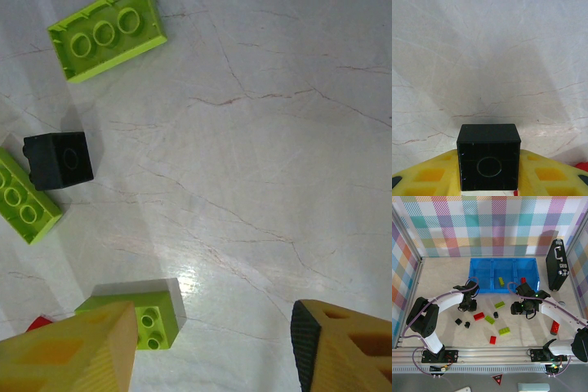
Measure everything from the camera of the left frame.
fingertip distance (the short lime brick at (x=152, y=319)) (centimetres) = 11.7
